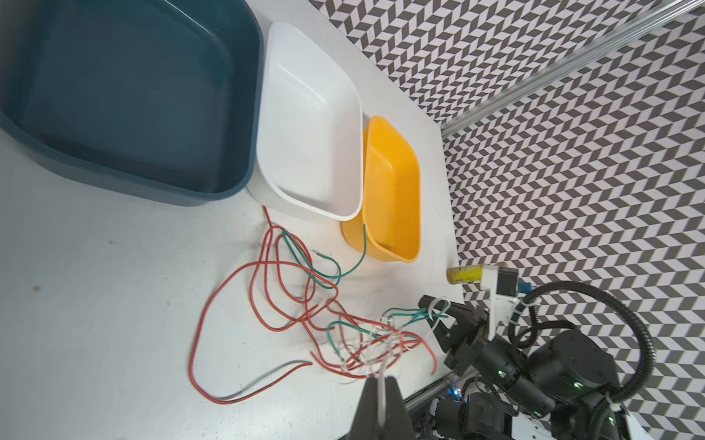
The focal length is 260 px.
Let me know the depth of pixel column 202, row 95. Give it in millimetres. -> 348
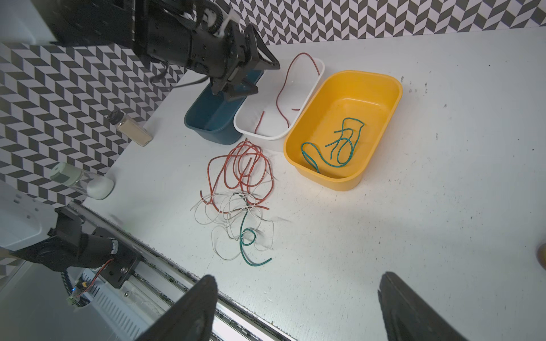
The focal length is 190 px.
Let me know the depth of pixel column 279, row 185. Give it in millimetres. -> 420
